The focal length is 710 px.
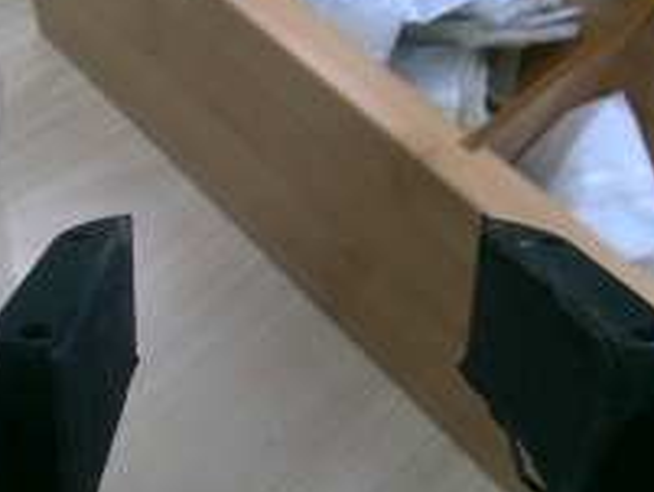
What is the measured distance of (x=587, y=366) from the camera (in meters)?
0.08

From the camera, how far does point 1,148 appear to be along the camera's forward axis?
0.21m

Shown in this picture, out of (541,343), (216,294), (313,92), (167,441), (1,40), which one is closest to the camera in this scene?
(541,343)

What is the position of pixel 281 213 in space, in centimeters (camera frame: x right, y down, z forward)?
(-1.2, -0.8, 18.2)

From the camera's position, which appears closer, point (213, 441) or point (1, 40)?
point (213, 441)

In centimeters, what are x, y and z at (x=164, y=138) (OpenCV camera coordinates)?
(-4.9, -3.2, 20.8)

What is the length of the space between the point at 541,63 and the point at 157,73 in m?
0.10

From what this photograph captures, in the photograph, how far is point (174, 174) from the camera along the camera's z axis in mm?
212

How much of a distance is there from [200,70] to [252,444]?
94 mm

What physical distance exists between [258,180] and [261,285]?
1.28 inches

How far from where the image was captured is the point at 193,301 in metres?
0.19

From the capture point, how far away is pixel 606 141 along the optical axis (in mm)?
162

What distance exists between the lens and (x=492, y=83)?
19.2cm

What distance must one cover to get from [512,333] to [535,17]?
0.10m

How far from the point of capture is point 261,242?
0.20 metres

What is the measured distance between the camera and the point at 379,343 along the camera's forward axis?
183mm

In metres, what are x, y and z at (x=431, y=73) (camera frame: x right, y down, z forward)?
(0.024, -0.040, 0.168)

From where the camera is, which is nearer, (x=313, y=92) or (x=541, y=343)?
(x=541, y=343)

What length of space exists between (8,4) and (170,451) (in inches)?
6.68

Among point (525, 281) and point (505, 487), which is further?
point (505, 487)

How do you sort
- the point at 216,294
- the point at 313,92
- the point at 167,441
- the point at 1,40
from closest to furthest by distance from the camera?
the point at 313,92 → the point at 167,441 → the point at 216,294 → the point at 1,40

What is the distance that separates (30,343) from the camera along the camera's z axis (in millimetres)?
67
